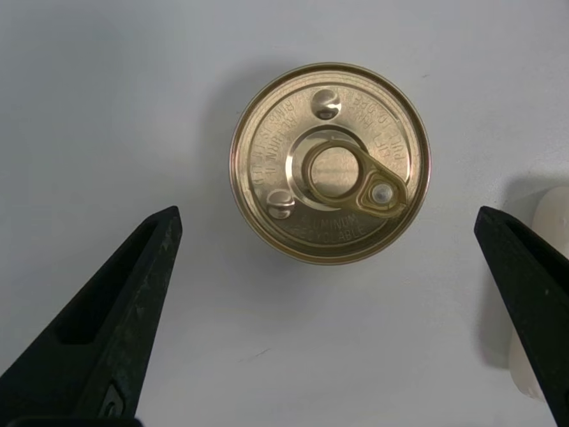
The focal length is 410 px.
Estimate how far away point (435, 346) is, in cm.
18.7
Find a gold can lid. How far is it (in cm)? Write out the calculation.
Position in the image: (329, 163)
Opposite edges: (258, 234), (401, 92)
Size in pixels = sqrt((401 - 258)^2 + (234 - 92)^2) = 202 px
Actual size: about 6.6 cm
Depth = focal length * actual size / size in pixels = 410 * 6.6 / 202 = 13.4 cm
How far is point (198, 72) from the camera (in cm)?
17.1
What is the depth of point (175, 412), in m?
0.209
